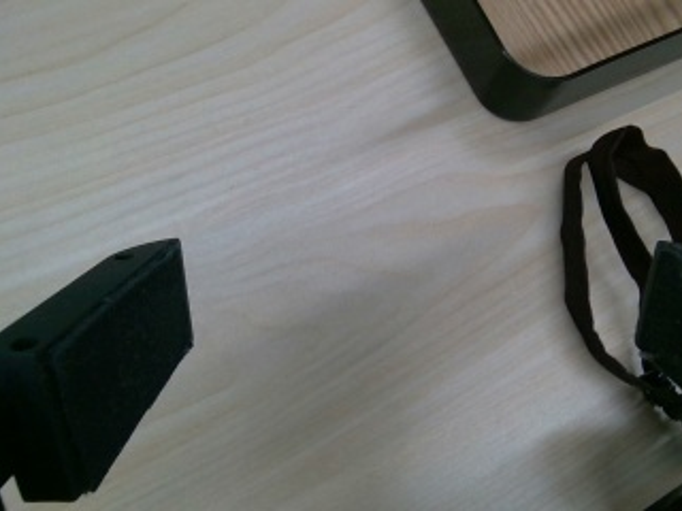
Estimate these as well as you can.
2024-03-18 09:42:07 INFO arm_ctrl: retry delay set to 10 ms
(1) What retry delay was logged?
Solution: 10 ms
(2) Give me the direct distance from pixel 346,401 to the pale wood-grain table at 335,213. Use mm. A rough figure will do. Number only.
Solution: 67
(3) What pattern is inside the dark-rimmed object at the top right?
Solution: It has a brown, striped wood-grain pattern.
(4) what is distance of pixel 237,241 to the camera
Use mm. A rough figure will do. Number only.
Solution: 170
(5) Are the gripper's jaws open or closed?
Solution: The jaws are open, with a wide gap between them.
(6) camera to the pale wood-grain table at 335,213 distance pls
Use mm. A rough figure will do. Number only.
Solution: 173
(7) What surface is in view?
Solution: A pale wood-grain surface
